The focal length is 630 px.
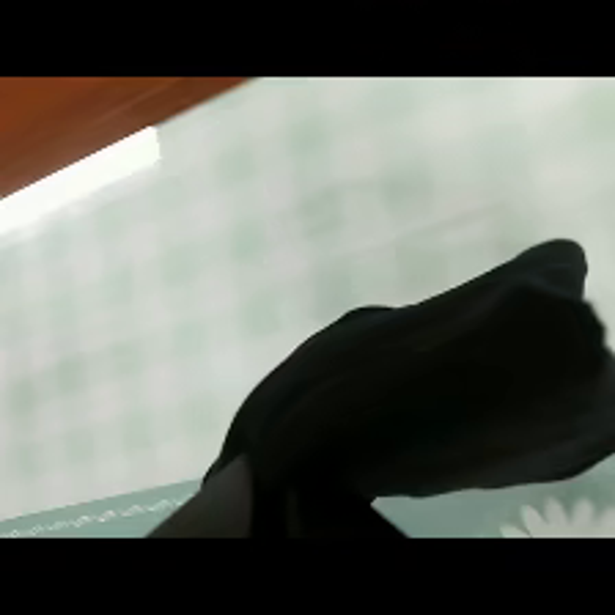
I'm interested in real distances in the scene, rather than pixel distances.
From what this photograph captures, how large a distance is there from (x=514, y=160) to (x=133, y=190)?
1.261ft

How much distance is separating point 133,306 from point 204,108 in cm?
21.9

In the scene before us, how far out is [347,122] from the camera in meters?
0.581

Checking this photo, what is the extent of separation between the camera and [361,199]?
0.573 metres

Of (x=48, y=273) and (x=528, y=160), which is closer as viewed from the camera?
(x=528, y=160)

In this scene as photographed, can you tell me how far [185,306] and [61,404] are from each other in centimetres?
19.4

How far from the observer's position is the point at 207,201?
25.27 inches

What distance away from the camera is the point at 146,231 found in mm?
672

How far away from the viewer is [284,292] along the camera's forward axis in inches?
23.68

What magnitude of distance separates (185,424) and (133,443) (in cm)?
6.8

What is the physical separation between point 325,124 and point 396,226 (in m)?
0.122

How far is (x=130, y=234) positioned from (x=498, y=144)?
0.377 m

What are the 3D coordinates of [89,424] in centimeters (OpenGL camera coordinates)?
(-19.5, -9.1, -69.2)

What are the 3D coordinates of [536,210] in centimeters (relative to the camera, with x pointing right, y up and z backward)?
(21.8, 10.6, -50.9)

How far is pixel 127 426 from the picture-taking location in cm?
66.8

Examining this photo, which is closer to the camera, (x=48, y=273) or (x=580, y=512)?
(x=580, y=512)

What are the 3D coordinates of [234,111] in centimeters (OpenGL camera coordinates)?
(-3.2, 23.2, -63.2)

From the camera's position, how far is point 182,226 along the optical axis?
65.5 centimetres

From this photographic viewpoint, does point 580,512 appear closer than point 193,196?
Yes

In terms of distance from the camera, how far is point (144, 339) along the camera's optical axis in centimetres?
66.8

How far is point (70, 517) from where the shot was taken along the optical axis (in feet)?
2.267
